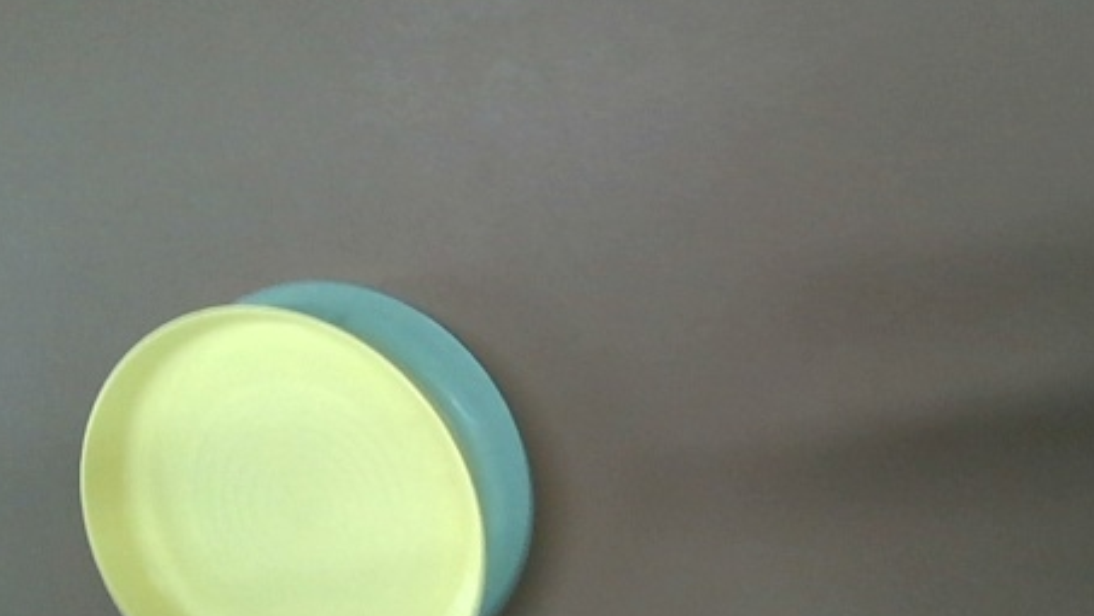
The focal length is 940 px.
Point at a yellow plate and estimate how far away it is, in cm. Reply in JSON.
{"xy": [276, 484], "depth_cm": 40.2}
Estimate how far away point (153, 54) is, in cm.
40.1
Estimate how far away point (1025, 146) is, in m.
0.33
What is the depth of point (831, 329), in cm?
35.8
